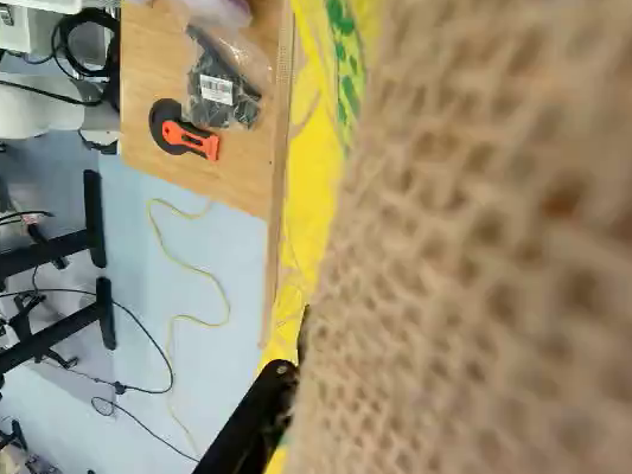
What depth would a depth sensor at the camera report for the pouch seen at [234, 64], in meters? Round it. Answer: The estimated depth of the pouch seen at [234, 64] from the camera is 0.4 m.
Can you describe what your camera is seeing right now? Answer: A coarse tan woven fabric fills the right side of the view, very close to the camera and partly blurred. Beside it are yellow material and a wooden work surface holding a few items. Beyond that is a pale blue-grey floor with cables and black legs or stands.
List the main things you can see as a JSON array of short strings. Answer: ["tan woven fabric", "yellow material with green markings", "wooden work surface", "orange and black handheld tool", "clear plastic bag with dark contents", "yellow cord", "black cables", "black legs or stands", "pale blue-grey floor"]
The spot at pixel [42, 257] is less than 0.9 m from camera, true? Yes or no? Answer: No
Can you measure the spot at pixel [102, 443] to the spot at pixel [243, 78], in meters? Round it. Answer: The spot at pixel [102, 443] and the spot at pixel [243, 78] are 3.2 m apart.
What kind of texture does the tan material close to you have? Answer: It has a coarse, open weave with many small holes, like burlap.
